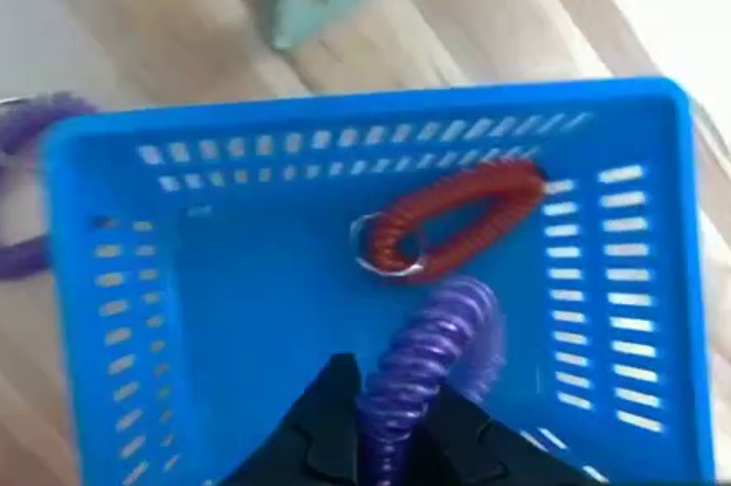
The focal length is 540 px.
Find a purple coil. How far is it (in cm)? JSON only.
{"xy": [452, 336], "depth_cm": 8.2}
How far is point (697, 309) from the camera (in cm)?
13.3
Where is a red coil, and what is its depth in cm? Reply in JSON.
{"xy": [503, 182], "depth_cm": 16.6}
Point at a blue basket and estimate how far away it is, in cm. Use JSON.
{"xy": [209, 195], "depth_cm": 16.2}
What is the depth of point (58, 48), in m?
0.166
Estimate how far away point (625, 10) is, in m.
0.188
